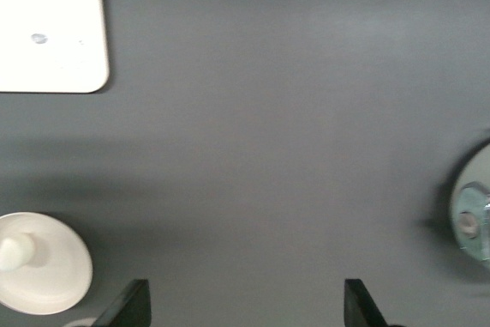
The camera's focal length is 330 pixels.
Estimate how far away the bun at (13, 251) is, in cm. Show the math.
Real size ~ 5.4 cm
Endpoints: (9, 237), (18, 268)
Apparent size = sqrt((18 - 9)**2 + (268 - 237)**2) = 32 px
Distance from the camera = focal length * real size / apparent size = 330 * 5.4 / 32 = 55.7 cm
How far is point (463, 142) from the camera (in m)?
0.56
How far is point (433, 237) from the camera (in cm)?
60.5
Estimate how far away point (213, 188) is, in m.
0.57
